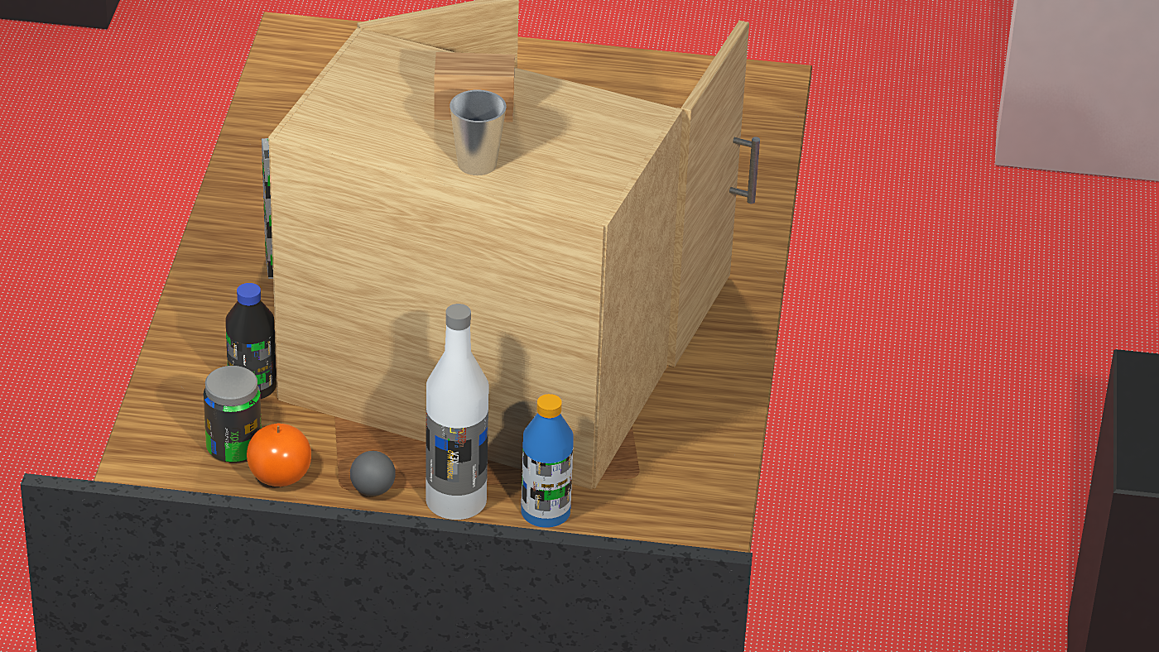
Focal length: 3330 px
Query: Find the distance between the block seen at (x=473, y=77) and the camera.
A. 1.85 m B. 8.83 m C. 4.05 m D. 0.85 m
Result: C
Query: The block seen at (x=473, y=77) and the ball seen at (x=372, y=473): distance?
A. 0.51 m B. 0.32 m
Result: A
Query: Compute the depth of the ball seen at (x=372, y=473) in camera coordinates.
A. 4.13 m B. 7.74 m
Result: A
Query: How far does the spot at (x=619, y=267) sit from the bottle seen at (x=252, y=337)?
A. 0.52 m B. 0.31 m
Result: A
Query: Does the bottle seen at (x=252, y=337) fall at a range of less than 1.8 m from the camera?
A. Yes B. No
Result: B
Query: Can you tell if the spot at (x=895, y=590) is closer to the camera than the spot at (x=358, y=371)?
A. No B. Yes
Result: A
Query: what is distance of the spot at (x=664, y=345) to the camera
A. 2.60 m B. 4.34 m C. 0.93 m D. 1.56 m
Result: B
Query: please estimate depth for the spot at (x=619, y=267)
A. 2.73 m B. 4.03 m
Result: B
